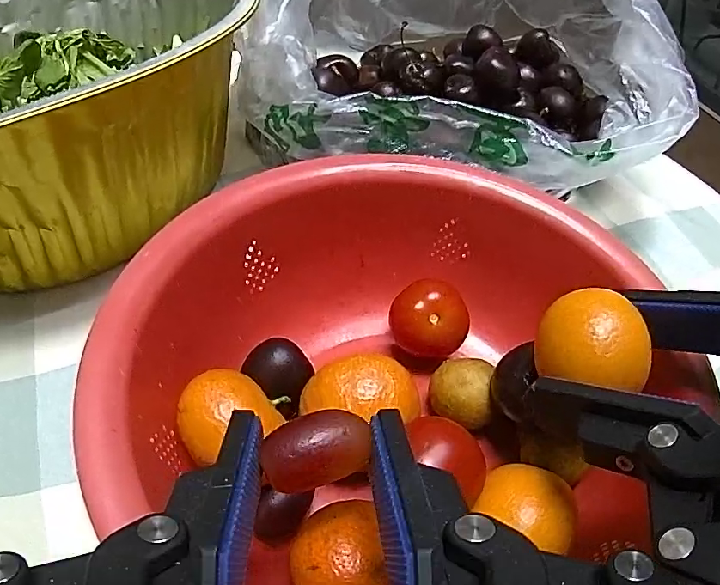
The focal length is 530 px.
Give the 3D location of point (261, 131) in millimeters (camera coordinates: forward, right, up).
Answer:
(248, -47, 79)

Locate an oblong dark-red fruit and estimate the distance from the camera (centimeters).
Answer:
(318, 449), 11.3 centimeters

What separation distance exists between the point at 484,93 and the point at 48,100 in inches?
9.87

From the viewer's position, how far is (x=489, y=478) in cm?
15.1

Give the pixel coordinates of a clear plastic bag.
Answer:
(503,1)

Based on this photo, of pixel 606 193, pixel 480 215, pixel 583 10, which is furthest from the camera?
pixel 606 193

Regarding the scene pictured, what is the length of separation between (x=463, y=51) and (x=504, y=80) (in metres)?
0.07

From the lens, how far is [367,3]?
0.29 meters

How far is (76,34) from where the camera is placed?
0.852 ft

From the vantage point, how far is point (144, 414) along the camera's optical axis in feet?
0.45

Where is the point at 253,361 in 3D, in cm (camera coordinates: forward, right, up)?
(17.3, -3.5, -2.3)

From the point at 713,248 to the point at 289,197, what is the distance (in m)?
0.29

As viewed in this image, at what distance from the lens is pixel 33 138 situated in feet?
0.50

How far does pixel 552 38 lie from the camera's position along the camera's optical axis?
328 mm

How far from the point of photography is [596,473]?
6.58 inches

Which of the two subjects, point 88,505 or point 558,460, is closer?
point 88,505

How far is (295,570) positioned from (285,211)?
125mm

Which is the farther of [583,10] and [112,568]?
[583,10]

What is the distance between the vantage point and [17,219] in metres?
0.18
